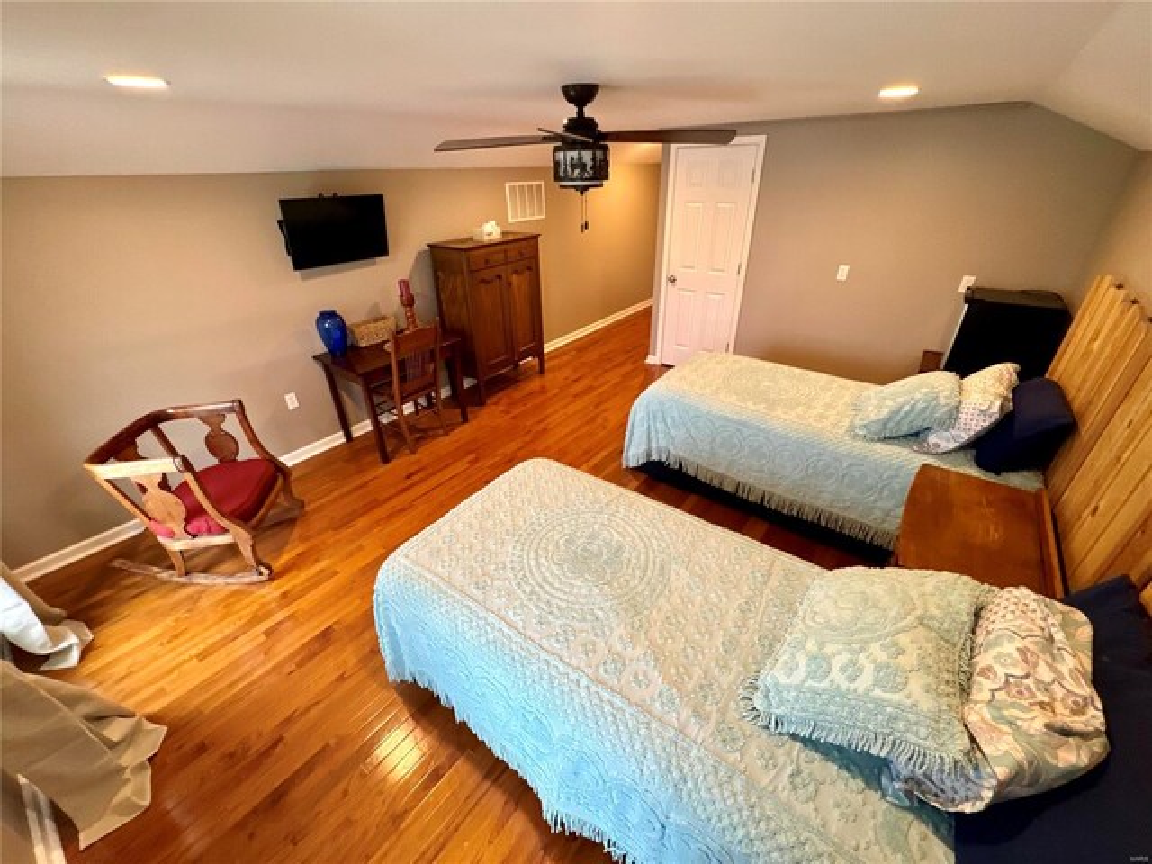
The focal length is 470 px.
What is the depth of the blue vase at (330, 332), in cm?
309.4
